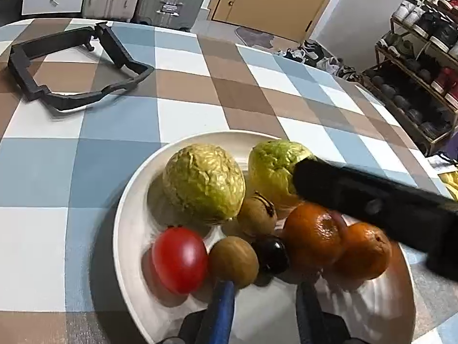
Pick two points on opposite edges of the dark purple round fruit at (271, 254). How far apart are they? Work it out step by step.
Actual span ≈ 2.3 cm
Edges: (265, 236), (278, 273)
Apparent span = √((278 - 265)² + (273 - 236)²) = 39 px
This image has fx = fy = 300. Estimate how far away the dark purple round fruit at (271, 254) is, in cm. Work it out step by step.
Distance from the camera = focal length × actual span / apparent span = 300 × 2.3 / 39 = 17.7 cm
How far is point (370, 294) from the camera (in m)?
0.202
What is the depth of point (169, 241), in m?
0.138
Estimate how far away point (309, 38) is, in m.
2.319
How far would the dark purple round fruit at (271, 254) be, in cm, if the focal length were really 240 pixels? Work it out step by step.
Distance from the camera = focal length × actual span / apparent span = 240 × 2.3 / 39 = 14.2 cm
